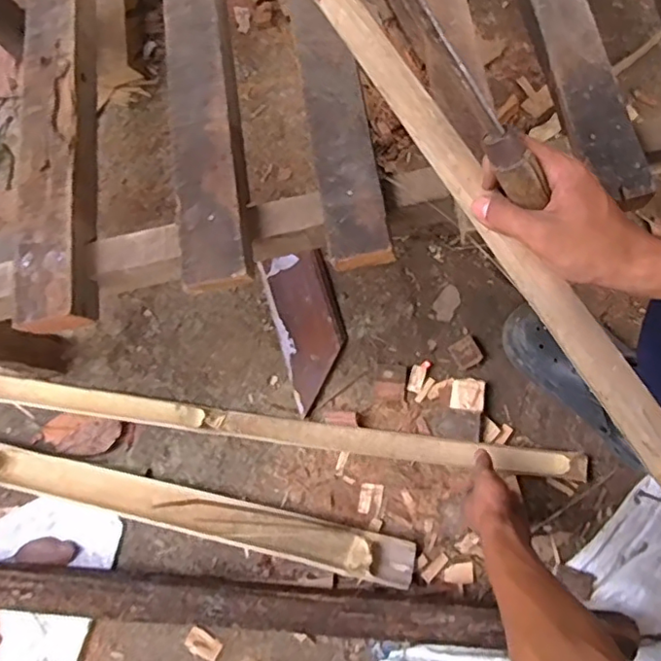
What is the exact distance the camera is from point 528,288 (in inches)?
15.14

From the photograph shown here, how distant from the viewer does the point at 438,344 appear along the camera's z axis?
0.83 metres

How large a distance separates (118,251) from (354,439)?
15.10 inches

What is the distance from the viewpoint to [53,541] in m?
0.88

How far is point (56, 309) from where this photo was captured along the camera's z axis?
596 mm

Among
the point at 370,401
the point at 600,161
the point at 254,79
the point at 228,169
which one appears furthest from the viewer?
the point at 254,79

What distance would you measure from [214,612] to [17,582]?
239mm

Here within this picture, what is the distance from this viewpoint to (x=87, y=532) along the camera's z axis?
0.87m

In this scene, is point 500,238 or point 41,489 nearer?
point 500,238

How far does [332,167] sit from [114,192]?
1.770ft

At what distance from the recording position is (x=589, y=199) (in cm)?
34.0

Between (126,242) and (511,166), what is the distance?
1.363 ft

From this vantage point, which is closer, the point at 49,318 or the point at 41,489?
the point at 49,318

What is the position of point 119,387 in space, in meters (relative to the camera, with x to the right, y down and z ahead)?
(-0.286, 0.069, 0.905)

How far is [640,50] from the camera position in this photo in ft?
2.73

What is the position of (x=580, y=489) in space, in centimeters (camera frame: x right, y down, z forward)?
(33.6, 20.7, 75.8)

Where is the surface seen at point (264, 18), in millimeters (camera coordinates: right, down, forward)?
(-113, -552, 981)

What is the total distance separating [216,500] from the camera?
0.83 metres

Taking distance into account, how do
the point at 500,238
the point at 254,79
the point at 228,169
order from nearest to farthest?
the point at 500,238
the point at 228,169
the point at 254,79

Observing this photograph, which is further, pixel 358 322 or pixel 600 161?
pixel 358 322

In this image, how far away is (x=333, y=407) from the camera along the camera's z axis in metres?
0.84

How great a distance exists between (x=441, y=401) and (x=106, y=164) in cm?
65.7

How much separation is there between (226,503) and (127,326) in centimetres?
30.0
